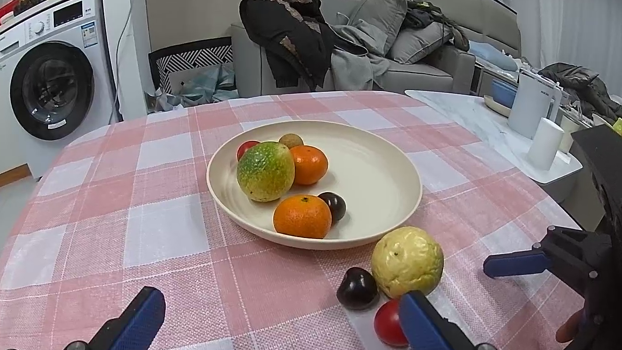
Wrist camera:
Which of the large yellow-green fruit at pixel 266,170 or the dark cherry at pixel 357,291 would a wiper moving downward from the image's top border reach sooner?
the large yellow-green fruit
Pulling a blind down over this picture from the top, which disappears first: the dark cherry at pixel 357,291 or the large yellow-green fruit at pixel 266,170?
the large yellow-green fruit
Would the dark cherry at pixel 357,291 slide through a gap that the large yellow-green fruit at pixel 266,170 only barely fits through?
yes
